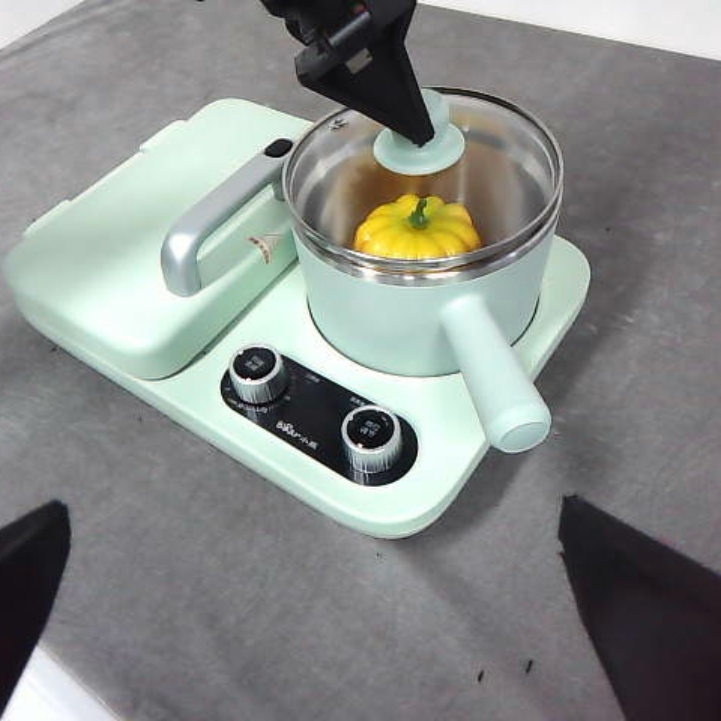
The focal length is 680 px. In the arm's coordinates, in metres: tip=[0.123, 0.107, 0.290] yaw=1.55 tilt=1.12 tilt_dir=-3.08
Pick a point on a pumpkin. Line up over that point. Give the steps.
Pumpkin: at (419, 230)
Where the gripper would land: below the image
Error right in the image ≈ 0.040 m
Error up in the image ≈ 0.282 m
Image right, in the arm's axes = (cos(yaw), sin(yaw)) = (cos(1.55), sin(1.55)) = (0.021, 1.000)
Image up, in the arm's axes = (-sin(yaw), cos(yaw)) = (-1.000, 0.021)
Move = error right × image right + error up × image up = 0.040 × (0.021, 1.000) + 0.282 × (-1.000, 0.021) = (-0.281, 0.046) m
Goal = tip + move = (0.123, 0.107) + (-0.281, 0.046) = (-0.158, 0.153) m
Length of the move = √((-0.281)² + 0.046²) = 0.285 m
Already lined up (within 0.02 m)? 0.285 ≥ 0.02, so no
